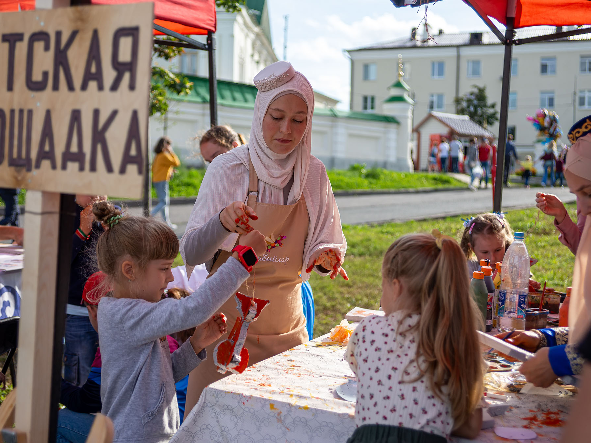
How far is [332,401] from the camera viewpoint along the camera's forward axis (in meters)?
1.77

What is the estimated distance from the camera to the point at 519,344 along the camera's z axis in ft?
6.76

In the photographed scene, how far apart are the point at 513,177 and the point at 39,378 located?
1289 inches

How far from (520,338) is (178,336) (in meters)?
1.51

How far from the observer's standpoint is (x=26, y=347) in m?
1.29

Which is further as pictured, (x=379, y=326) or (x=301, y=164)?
(x=301, y=164)

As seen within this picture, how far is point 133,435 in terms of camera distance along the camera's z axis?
6.20ft

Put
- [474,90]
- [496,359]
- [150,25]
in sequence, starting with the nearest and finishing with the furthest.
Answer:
[150,25]
[496,359]
[474,90]

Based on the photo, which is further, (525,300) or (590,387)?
(525,300)

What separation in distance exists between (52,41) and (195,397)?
1.60 meters

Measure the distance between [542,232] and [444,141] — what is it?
23390mm

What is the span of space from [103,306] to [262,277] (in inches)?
27.3

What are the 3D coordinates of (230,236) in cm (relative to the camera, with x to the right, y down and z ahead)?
(-27, 6, 233)

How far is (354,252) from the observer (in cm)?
909

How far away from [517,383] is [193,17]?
318cm

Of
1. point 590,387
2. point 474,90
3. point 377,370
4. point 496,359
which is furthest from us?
point 474,90

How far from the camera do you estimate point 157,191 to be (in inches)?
404

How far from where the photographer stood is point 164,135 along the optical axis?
1866 centimetres

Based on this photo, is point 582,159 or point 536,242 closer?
point 582,159

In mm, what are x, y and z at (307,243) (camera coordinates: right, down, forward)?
(54, 100, 2511)

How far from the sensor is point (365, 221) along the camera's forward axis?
12.7 m

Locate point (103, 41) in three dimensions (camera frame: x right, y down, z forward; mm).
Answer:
(-415, -388, 1197)

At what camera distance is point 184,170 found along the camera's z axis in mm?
18114
